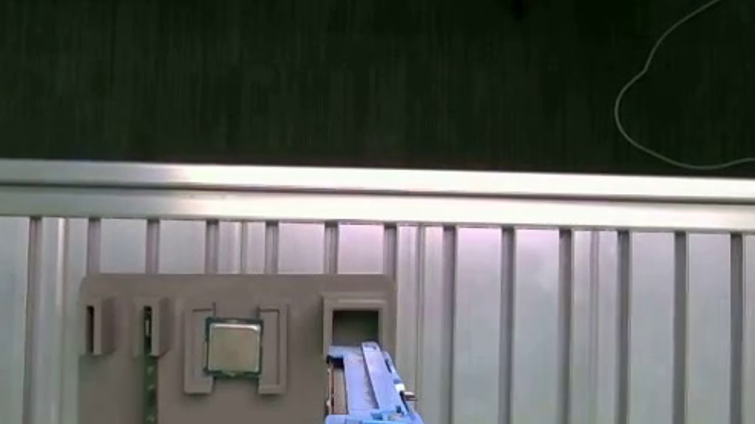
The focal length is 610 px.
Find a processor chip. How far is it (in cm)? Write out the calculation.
Pixel: (232, 337)
Opposite edges: (233, 320), (233, 375)
Apparent span = 375 − 320 = 55 px
Actual span ≈ 3.5 cm
Distance = focal length × actual span / apparent span = 610 × 3.5 / 55 = 38.8 cm
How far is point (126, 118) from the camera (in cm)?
122.0
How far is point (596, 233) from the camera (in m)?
0.411
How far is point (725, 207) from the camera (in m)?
0.412
